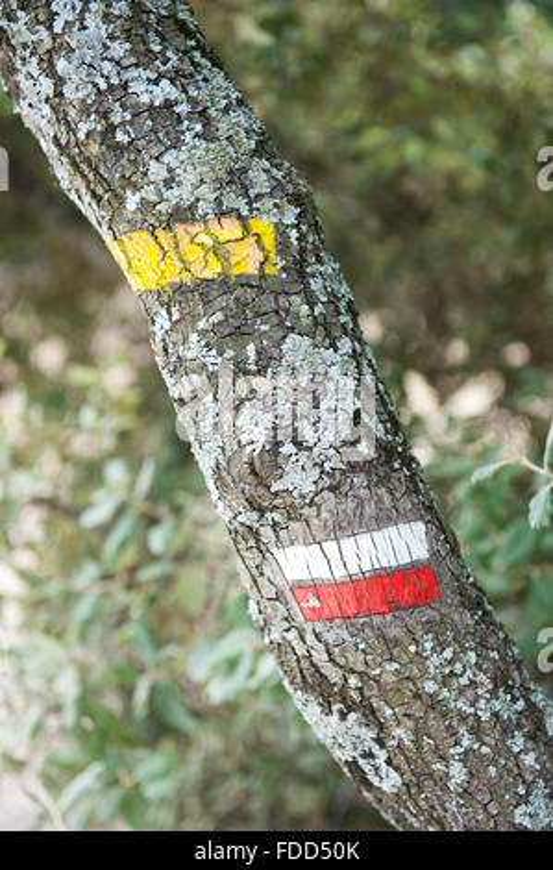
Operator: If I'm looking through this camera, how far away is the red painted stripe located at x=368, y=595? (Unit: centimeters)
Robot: 78.7
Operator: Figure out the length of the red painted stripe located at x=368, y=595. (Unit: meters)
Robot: 0.095
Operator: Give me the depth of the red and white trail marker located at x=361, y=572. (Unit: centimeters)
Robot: 78.1
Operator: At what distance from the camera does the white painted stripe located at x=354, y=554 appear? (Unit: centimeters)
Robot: 77.6
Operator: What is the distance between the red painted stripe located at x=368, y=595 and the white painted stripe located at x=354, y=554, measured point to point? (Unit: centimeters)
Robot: 3.3
